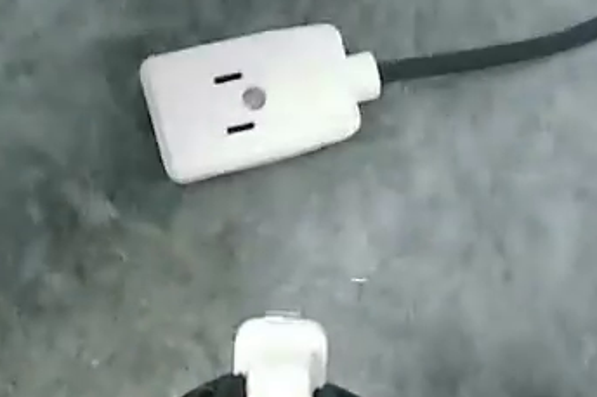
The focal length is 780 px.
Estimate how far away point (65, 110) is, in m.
0.200
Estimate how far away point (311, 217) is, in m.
0.211
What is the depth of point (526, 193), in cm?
21.9
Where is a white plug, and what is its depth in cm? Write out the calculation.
Position in the image: (264, 97)
Edge pixels: (153, 123), (378, 69)
Size in the image = √((378 − 153)² + (123 − 69)²) = 231 px
Physical size ≈ 5.7 cm
Depth = focal length × physical size ÷ size in the image = 780 × 5.7 ÷ 231 = 19.2 cm
